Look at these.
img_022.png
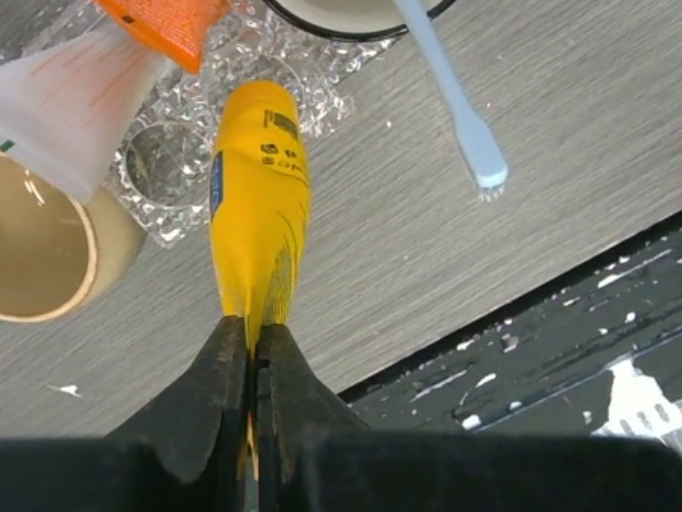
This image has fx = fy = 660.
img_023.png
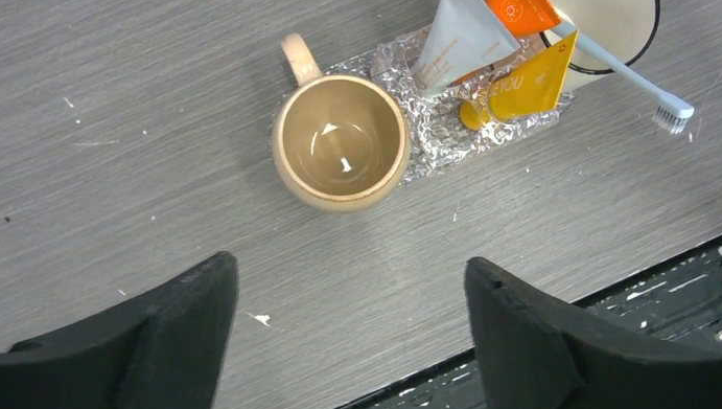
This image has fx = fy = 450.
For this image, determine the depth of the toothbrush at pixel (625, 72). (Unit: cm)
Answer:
Somewhere near 29.4 cm.
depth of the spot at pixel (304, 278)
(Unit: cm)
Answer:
It's about 39.6 cm away.
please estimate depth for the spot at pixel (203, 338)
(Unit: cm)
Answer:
11.6 cm from the camera.
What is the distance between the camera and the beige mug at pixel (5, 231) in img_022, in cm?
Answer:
It's roughly 32.0 cm from the lens.
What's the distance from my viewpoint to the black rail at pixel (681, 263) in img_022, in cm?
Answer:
Close to 38.1 cm.
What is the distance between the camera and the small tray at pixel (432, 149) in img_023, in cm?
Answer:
It's about 31.8 cm away.
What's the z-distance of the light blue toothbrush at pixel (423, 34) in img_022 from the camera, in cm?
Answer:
It's roughly 21.4 cm from the lens.
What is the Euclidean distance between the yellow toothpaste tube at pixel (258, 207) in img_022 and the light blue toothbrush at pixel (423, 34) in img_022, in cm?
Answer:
8.5 cm
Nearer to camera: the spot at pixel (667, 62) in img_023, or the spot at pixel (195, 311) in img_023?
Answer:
That's the spot at pixel (195, 311) in img_023.
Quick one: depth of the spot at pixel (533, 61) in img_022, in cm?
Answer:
Maybe 33.0 cm.
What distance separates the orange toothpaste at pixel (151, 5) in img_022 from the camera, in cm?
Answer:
About 18.5 cm.
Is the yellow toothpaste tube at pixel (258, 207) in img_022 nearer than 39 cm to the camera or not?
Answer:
yes
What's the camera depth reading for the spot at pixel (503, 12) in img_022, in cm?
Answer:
It's about 31.9 cm away.
